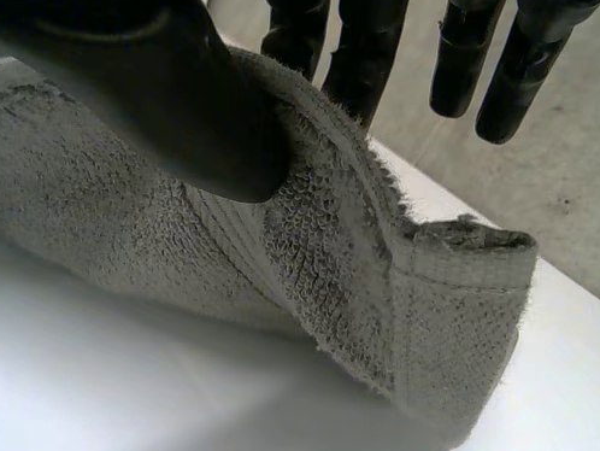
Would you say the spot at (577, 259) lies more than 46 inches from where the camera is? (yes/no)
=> no
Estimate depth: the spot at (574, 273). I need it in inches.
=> 23.6 inches
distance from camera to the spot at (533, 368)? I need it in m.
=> 0.410 meters
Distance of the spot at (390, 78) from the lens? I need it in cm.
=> 74.3 centimeters
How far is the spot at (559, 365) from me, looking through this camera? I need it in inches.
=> 16.8 inches
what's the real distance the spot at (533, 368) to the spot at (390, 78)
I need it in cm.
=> 49.0 centimeters
